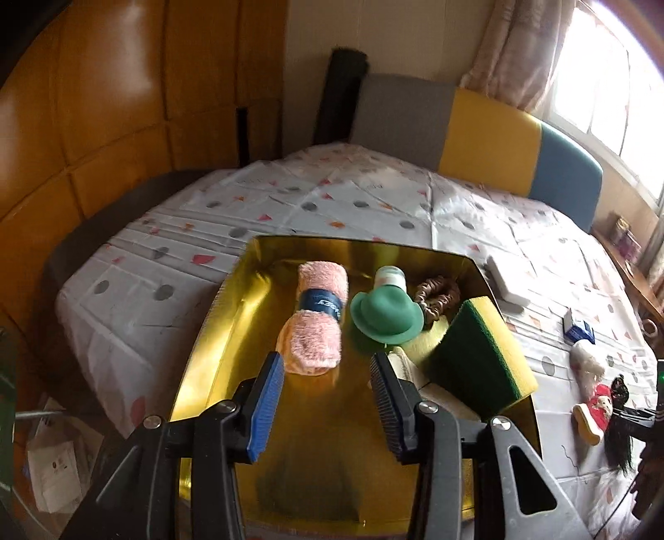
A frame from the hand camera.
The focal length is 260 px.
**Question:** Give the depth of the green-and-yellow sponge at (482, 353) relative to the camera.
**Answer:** The green-and-yellow sponge at (482, 353) sits about 18.0cm away.

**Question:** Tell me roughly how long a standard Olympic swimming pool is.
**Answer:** A standard Olympic swimming pool is 50 metres long.

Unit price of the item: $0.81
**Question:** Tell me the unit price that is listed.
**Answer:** $0.81 per item

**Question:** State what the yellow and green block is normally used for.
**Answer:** It is a sponge, normally used for scrubbing and washing dishes or surfaces.

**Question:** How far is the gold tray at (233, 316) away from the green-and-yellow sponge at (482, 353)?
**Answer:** Somewhere around 24.0cm.

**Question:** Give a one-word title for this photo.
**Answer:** Assortment

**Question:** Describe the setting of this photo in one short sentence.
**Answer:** It is a bedroom, with things laid out on a bed covered by a patterned sheet.

